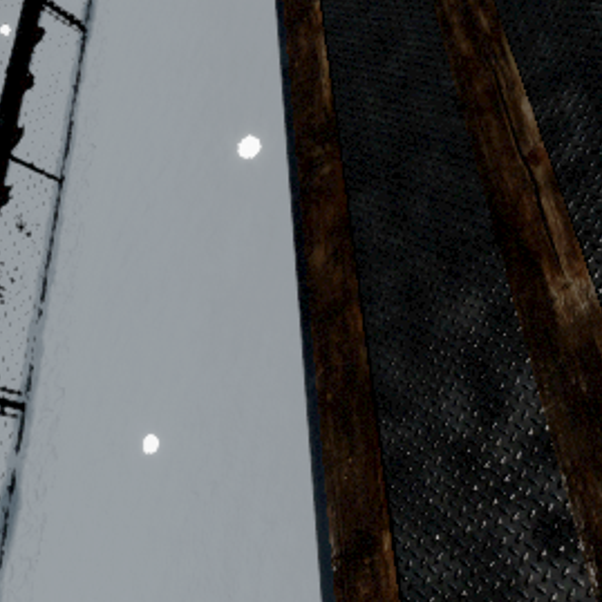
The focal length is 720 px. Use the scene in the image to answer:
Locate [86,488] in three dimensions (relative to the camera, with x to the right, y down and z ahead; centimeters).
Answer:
(-134, 115, 486)

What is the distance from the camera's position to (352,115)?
2422 mm

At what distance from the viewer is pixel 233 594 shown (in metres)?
3.94

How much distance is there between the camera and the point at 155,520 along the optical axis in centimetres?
441

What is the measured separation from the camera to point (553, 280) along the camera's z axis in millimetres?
1718

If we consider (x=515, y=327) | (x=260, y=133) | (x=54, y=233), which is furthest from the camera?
(x=54, y=233)

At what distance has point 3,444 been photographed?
5556mm

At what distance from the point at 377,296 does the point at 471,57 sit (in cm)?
80

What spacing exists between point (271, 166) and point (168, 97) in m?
1.51

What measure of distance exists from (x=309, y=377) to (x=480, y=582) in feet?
2.47

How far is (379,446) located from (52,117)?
246 inches

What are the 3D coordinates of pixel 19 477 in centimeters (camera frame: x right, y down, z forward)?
(-192, 117, 533)

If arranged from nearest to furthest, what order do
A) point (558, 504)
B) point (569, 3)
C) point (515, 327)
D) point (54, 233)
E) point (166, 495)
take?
point (558, 504), point (515, 327), point (569, 3), point (166, 495), point (54, 233)

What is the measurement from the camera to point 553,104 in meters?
1.89

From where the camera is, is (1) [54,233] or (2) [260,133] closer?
(2) [260,133]

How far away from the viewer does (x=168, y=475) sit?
449 centimetres

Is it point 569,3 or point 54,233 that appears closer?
point 569,3

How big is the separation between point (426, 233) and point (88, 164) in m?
5.07

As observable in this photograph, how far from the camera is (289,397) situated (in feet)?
13.8

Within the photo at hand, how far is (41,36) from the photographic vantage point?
8041 millimetres

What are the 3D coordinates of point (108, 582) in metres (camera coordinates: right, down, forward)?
(-1.08, 1.57, 4.45)

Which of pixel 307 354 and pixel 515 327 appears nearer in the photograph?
pixel 515 327

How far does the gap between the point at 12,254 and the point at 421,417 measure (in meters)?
5.51
